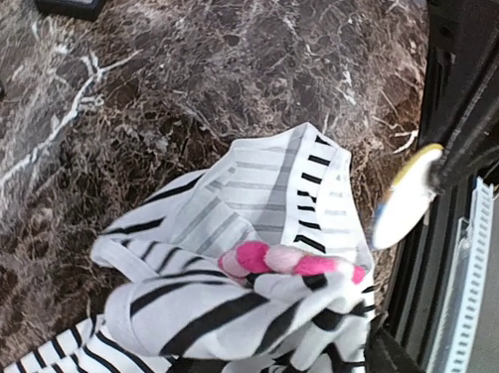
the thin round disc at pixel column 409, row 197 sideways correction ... right by 4 centimetres
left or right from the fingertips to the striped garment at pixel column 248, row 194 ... left
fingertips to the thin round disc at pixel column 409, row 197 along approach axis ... 3 centimetres
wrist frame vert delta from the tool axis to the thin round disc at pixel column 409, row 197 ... up by 3 centimetres
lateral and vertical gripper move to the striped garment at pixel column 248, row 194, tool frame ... left by 3 centimetres, down by 5 centimetres
